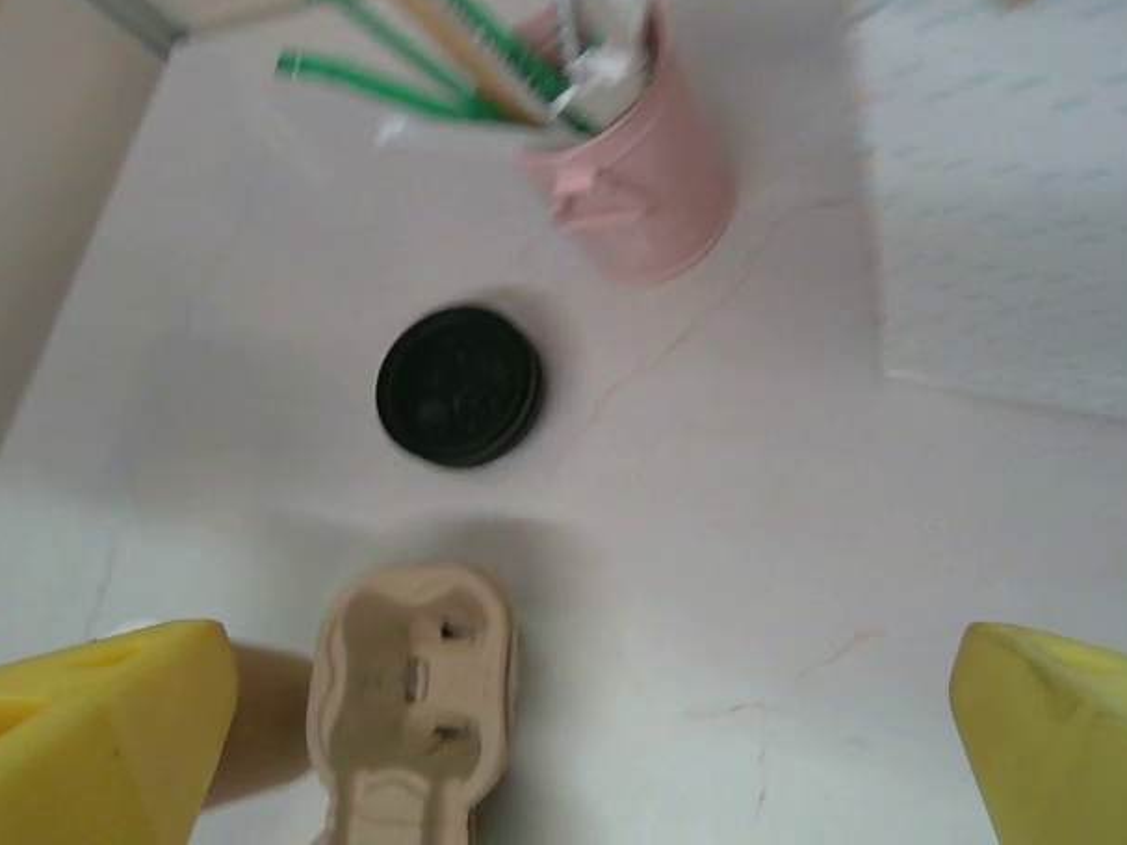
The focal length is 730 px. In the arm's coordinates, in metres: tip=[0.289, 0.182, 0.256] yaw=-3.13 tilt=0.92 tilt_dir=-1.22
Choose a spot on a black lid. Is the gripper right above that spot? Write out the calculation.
Black lid: pixel (461, 376)
Where the gripper would land: (825, 685)
Offset right in the picture ≈ -0.176 m
Offset up in the picture ≈ 0.162 m
Picture right, in the arm's axes = (cos(yaw), sin(yaw)) = (cos(-3.13), sin(-3.13)) = (-1.000, -0.012)
Picture up, in the arm's axes = (-sin(yaw), cos(yaw)) = (0.012, -1.000)
Move = offset right × picture right + offset up × picture up = -0.176 × (-1.000, -0.012) + 0.162 × (0.012, -1.000) = (0.178, -0.160) m
New position = tip + move = (0.289, 0.182) + (0.178, -0.160) = (0.467, 0.022) m
Length of the move = √(0.178² + (-0.160)²) = 0.239 m
Lined up (within 0.02 m)? 0.239 ≥ 0.02, so no
